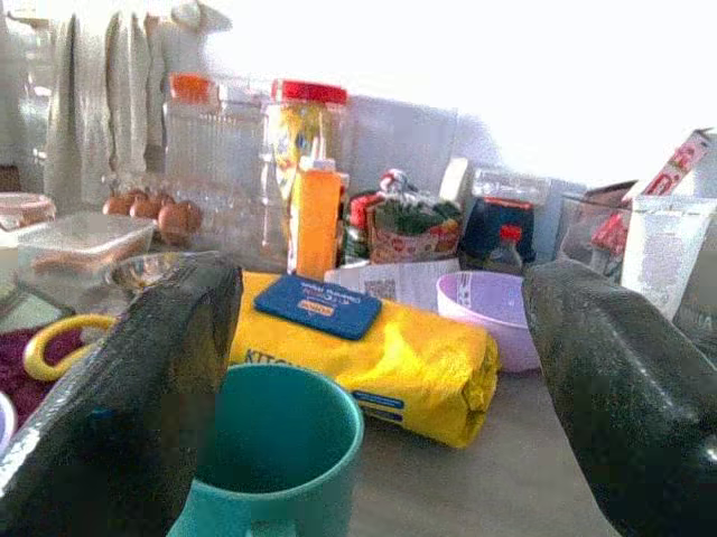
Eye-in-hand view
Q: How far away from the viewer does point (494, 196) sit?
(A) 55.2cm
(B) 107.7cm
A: A
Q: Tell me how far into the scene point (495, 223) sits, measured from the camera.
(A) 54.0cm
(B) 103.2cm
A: A
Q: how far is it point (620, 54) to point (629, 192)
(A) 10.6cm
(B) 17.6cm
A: B
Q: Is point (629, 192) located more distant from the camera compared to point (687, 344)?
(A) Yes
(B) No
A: A
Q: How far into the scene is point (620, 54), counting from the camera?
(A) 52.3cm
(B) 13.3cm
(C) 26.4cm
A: A
